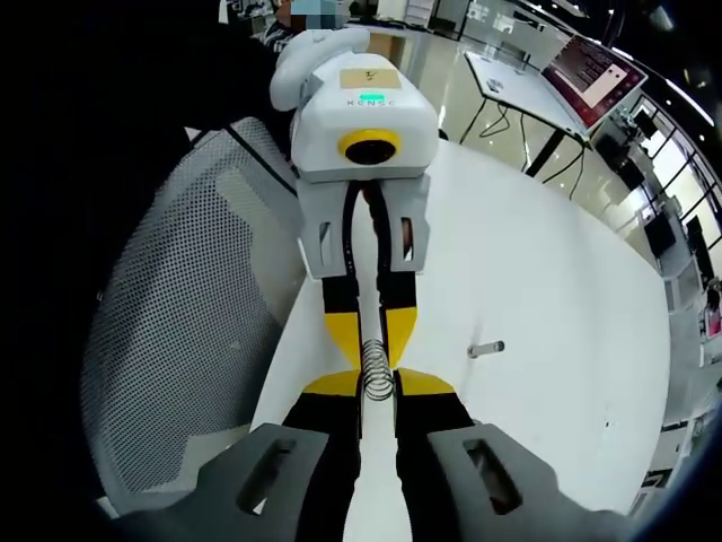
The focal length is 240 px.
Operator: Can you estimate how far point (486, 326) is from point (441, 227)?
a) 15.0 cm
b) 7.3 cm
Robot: a) 15.0 cm
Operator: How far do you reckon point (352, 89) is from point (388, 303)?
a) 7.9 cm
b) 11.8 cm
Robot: b) 11.8 cm
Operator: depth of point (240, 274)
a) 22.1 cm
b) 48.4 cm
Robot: a) 22.1 cm
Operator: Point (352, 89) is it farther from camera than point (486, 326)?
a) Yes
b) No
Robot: b) No
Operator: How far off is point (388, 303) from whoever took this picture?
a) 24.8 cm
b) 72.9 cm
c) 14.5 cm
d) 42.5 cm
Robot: c) 14.5 cm
